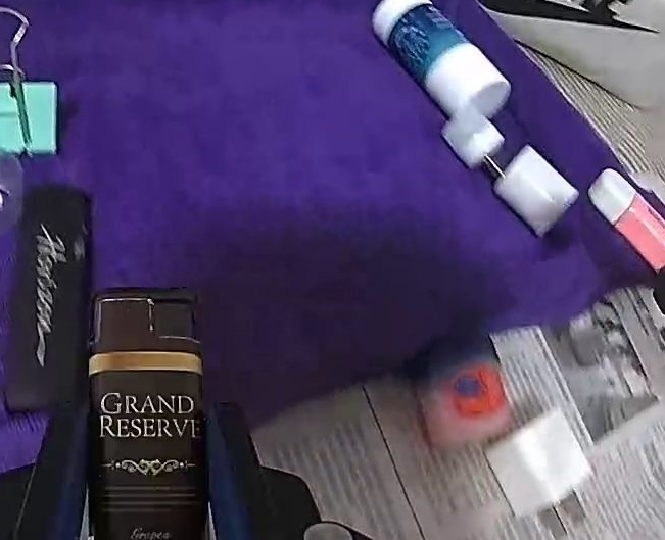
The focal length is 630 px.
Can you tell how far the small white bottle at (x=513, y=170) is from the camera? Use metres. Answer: 0.279 metres
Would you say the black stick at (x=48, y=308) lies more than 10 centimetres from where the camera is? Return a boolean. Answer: true
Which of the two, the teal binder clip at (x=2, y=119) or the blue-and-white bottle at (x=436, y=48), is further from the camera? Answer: the blue-and-white bottle
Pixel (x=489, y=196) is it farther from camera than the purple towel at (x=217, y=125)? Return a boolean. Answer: true
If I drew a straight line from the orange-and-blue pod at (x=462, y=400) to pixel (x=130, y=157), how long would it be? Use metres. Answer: 0.150 metres
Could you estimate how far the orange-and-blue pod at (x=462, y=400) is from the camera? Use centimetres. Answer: 20.7 centimetres
